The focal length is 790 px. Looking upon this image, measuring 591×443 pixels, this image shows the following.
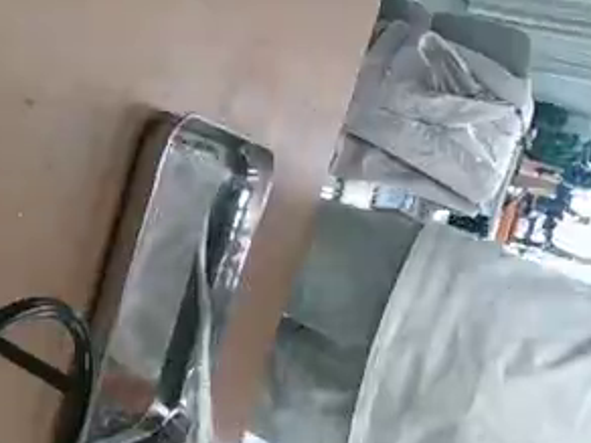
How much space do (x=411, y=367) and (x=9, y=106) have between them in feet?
2.32

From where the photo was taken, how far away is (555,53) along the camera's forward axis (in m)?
4.48

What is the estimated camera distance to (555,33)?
421.5cm

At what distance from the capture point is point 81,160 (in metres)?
0.43

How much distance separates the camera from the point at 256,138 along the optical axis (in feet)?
2.16

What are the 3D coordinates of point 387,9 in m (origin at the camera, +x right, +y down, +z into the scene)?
(0.208, -0.485, 1.818)

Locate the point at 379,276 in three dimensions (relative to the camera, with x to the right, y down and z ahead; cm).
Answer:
(10.5, 6.9, 99.3)

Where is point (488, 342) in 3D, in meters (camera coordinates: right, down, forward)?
(0.231, 0.146, 0.945)

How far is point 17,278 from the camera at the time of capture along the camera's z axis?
39.9 centimetres

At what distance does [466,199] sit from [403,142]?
194mm

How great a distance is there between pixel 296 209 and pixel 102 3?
44.8cm

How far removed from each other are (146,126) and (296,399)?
0.61m

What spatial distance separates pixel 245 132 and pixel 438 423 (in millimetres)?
500

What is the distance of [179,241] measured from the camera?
0.57 metres

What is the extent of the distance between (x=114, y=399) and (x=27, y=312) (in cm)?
36.8

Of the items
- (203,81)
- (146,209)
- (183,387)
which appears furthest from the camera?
(183,387)

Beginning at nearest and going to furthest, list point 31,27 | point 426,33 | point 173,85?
point 31,27
point 173,85
point 426,33

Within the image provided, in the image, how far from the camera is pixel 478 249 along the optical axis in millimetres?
1012

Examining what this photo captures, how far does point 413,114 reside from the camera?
5.847 feet

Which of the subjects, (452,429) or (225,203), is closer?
(225,203)

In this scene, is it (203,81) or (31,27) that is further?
(203,81)

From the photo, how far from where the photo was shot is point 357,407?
0.97 m
